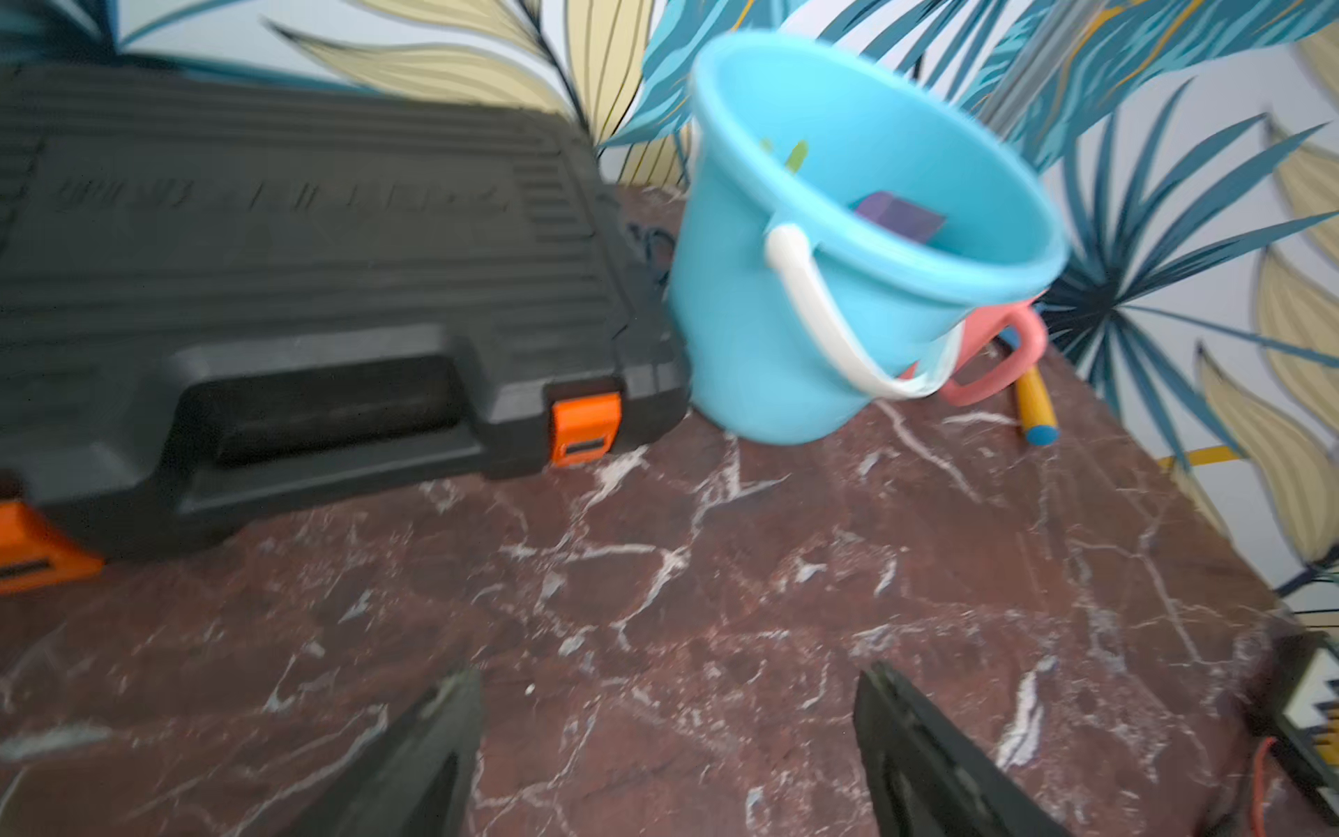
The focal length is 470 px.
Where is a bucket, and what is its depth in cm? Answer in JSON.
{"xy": [811, 303], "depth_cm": 20.3}
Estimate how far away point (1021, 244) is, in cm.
25.8
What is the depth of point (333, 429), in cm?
23.7
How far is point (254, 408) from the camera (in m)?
0.217
